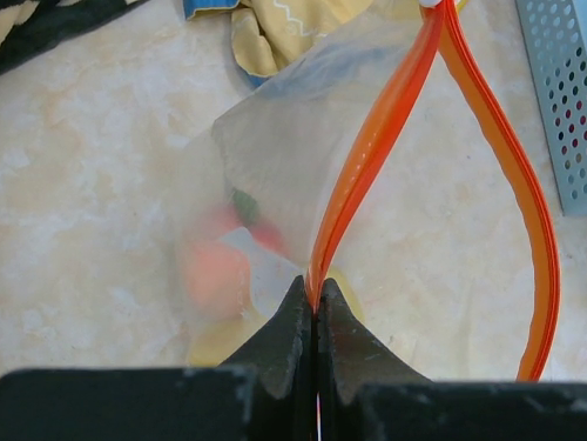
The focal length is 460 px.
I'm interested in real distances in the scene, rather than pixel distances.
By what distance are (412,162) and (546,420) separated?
16.12 inches

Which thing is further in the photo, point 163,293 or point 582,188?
point 582,188

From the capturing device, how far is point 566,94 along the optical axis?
16.01 inches

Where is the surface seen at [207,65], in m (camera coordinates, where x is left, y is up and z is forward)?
(0.078, 0.141, 0.424)

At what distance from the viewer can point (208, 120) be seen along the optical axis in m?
0.409

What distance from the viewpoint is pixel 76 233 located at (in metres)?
0.369

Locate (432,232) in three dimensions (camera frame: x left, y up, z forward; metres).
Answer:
(-0.125, -0.011, 0.407)

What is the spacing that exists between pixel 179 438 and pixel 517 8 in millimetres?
579

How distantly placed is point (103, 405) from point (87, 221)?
0.371 m

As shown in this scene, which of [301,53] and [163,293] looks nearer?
[163,293]

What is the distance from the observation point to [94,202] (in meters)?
0.377

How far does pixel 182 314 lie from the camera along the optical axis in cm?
36.1

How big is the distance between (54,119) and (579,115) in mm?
452

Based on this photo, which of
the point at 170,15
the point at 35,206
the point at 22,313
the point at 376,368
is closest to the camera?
the point at 376,368

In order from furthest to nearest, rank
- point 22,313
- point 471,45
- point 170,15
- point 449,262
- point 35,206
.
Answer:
point 471,45
point 170,15
point 449,262
point 35,206
point 22,313

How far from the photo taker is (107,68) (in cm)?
41.1

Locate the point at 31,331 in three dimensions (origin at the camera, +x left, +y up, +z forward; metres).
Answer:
(0.194, -0.082, 0.345)

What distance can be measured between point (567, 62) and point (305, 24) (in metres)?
0.240

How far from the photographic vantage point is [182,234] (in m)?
0.374

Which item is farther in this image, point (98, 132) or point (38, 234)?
point (98, 132)

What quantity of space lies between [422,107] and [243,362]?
407 mm

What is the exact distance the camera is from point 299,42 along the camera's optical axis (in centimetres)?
39.7

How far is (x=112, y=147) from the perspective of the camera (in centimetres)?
39.1
